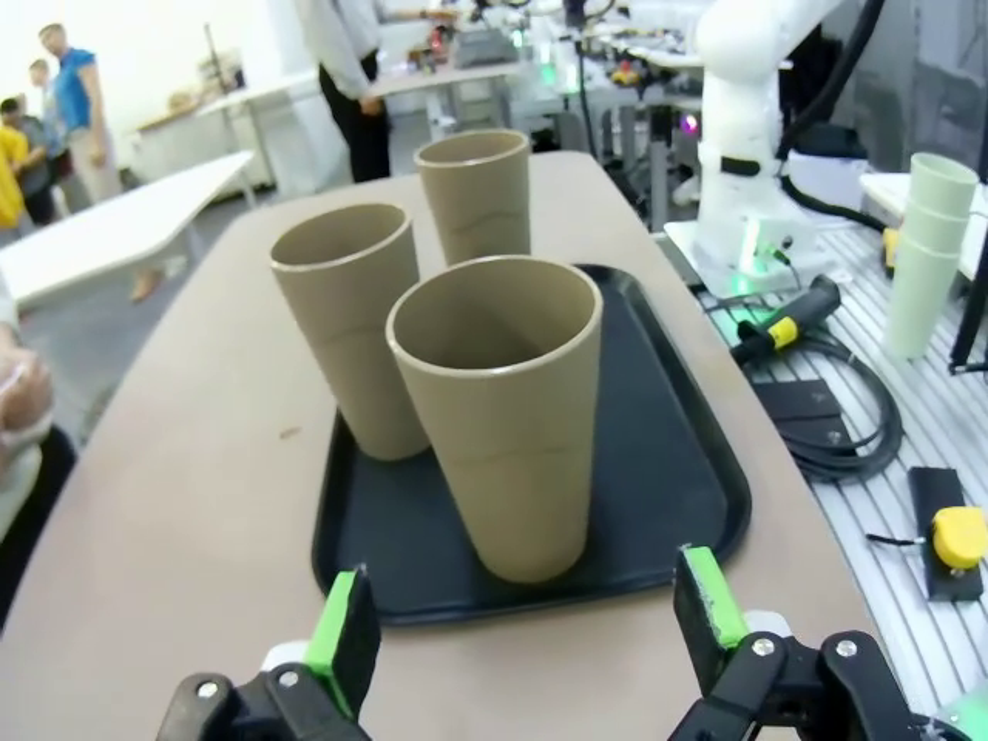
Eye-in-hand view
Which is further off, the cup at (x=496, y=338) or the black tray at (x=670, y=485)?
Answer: The black tray is more distant.
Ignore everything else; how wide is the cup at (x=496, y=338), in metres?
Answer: The cup at (x=496, y=338): about 0.072 metres.
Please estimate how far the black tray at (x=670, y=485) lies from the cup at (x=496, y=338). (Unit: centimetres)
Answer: Best guess: 15.0 centimetres.
